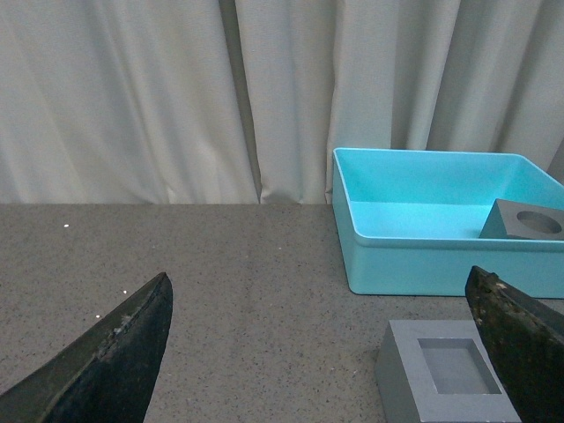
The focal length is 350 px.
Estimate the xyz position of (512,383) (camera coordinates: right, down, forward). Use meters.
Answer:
(0.055, 0.040, 0.083)

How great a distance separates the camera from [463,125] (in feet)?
1.892

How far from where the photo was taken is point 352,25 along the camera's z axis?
0.456 metres

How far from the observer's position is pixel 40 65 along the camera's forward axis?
47.9 cm

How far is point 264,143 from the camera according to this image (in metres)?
0.540

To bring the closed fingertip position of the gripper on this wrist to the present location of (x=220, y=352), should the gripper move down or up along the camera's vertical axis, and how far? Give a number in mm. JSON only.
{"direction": "down", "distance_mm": 128}

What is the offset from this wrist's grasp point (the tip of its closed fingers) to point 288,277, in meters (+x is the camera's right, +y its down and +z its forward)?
(-0.001, 0.063, 0.373)

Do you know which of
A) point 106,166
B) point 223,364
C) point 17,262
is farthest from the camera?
point 106,166

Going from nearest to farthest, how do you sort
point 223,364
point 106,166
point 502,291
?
point 502,291, point 223,364, point 106,166

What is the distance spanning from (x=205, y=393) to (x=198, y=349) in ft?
0.169

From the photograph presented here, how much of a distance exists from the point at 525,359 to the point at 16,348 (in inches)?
18.36

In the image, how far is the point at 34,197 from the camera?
61.3 cm

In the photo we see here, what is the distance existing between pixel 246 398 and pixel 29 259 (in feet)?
1.249

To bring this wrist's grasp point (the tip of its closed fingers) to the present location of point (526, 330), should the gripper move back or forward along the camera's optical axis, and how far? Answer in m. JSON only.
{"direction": "back", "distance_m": 0.024}

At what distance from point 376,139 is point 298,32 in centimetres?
20.5

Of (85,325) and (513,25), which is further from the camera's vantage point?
(513,25)

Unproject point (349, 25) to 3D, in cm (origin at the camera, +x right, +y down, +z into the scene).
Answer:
(8.9, -24.9, 45.6)

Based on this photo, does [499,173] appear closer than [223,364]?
No

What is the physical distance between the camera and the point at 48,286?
1.486 feet

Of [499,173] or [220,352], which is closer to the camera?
[220,352]

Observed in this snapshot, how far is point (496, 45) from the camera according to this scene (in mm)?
500

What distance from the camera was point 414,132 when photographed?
22.45 inches

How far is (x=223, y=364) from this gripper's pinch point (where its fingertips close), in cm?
30.4

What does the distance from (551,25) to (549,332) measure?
2.057 feet

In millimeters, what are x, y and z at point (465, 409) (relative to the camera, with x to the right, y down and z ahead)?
(133, 139, 252)

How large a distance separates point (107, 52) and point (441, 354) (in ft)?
1.814

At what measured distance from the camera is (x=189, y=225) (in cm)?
57.5
